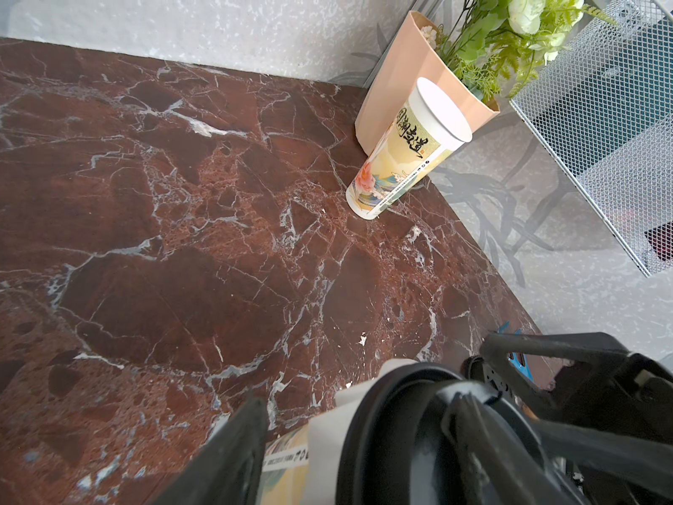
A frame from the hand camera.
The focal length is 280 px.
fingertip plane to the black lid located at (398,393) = 0.7 cm
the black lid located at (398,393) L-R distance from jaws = right 1.4 cm
